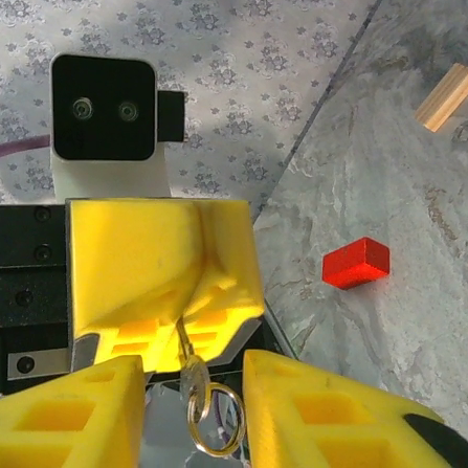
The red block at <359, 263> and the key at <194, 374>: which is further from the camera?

the red block

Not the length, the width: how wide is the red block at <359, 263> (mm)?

It measures about 40 mm.

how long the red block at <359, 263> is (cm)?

It measures roughly 6.6 cm.

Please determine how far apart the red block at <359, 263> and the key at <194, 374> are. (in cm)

Looks like 31.4 cm.

